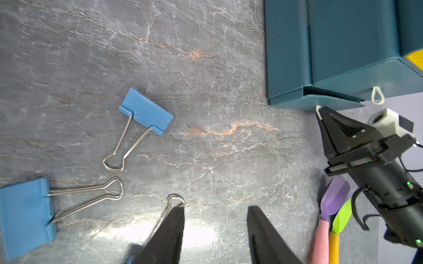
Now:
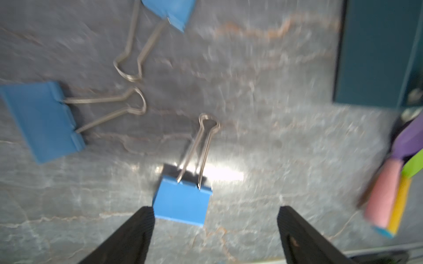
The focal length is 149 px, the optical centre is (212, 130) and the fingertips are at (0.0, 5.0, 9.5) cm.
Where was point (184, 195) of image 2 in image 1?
out of view
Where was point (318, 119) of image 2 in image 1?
[263, 191]
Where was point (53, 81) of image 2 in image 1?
[44, 177]
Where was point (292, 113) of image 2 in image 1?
[243, 188]
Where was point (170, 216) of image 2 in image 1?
out of view
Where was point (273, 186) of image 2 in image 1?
[231, 255]
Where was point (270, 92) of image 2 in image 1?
[225, 173]
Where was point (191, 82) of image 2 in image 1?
[164, 170]
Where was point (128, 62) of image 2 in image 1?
[114, 157]
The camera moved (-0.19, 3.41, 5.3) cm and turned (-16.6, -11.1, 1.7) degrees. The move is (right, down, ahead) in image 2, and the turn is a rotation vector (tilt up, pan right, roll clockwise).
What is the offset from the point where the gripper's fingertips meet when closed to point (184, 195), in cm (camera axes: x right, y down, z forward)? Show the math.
Match in image 1: out of view, so can't triangulate
Depth by eye: about 13.9 cm
Right of the camera: about -2.7 cm
Down from the camera: about 5.7 cm
From the fingertips = (right, down, depth) - fingertips = (-2.7, 5.7, 13.9) - (0.0, 5.0, 9.5) = (-2.7, 0.7, 4.4) cm
Between the fingers? no
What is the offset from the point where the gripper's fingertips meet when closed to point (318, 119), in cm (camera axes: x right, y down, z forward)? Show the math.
Match in image 1: (263, 191)
Lens distortion: small, but non-square pixels can throw off triangulation
Depth by eye: about 19.1 cm
Right of the camera: about 13.6 cm
Down from the camera: about -1.2 cm
From the fingertips = (right, down, depth) - fingertips = (13.6, -1.2, 19.1) - (0.0, 5.0, 9.5) = (13.6, -6.2, 9.6) cm
Between the fingers? no
